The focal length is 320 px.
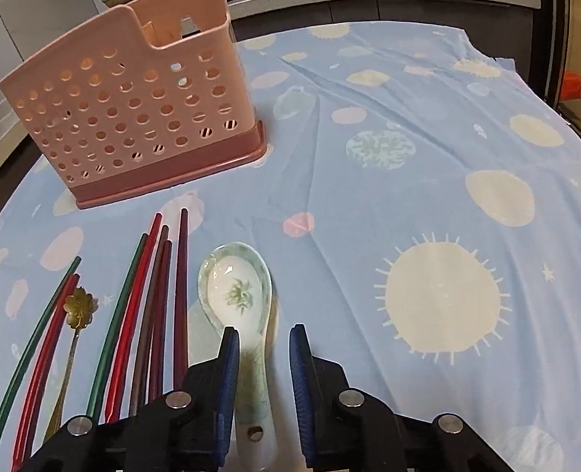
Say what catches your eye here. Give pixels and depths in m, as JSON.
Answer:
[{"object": "white ceramic spoon", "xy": [237, 303], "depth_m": 0.160}, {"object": "pink perforated utensil holder", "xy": [138, 108], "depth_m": 0.197}]

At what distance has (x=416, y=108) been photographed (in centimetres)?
25.6

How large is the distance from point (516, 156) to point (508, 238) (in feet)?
0.289

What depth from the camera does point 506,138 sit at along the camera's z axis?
21.4 centimetres

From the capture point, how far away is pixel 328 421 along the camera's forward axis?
0.236ft

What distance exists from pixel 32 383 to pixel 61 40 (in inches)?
8.85

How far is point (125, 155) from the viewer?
223 millimetres

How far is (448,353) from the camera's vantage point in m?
0.126

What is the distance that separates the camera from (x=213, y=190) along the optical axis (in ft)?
0.753

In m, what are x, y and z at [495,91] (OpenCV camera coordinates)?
(0.216, -0.154, 0.267)

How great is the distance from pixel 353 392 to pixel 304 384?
0.62 inches

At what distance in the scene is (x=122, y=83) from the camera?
0.181m

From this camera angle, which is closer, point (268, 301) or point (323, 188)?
point (268, 301)

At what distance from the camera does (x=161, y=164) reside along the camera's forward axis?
234 mm

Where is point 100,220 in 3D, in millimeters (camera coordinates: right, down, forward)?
(-157, -15, 237)

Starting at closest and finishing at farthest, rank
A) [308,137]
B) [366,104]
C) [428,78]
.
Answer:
[308,137], [366,104], [428,78]

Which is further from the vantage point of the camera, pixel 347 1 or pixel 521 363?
pixel 347 1

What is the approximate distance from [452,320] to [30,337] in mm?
266
